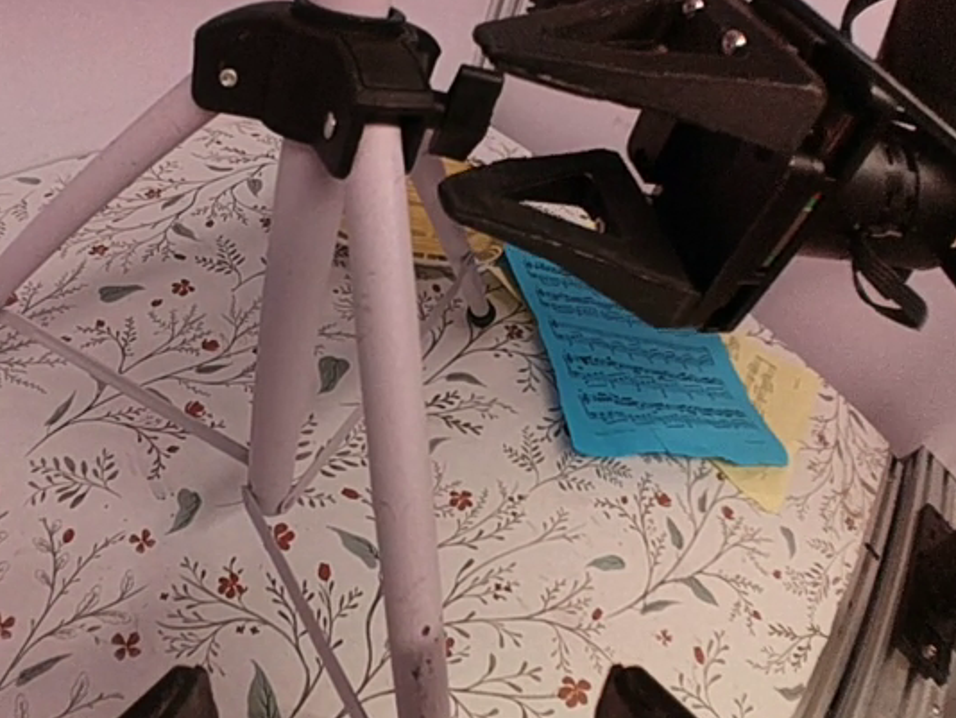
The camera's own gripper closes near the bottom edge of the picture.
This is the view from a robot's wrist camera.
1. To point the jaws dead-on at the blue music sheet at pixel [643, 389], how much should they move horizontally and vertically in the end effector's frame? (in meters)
0.177 m right; 0.098 m down
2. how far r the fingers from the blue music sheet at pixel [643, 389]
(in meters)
0.388 m
